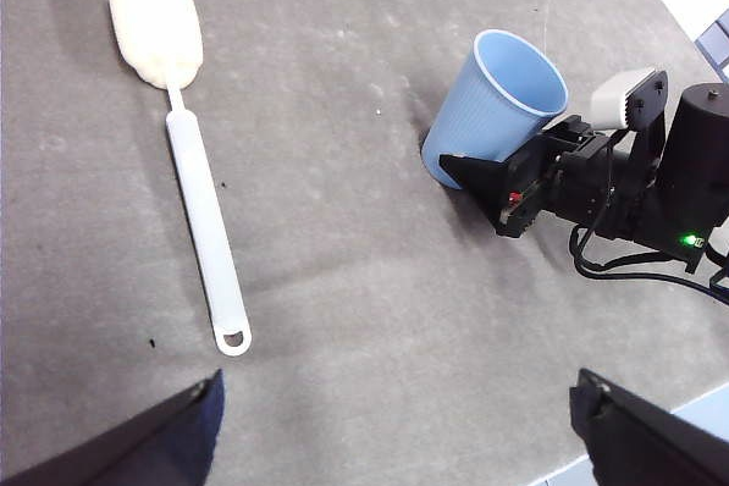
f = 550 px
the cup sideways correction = 65 mm to the right
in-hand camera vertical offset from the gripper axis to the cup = 57 mm up
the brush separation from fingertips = 242 mm
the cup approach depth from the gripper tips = 262 mm
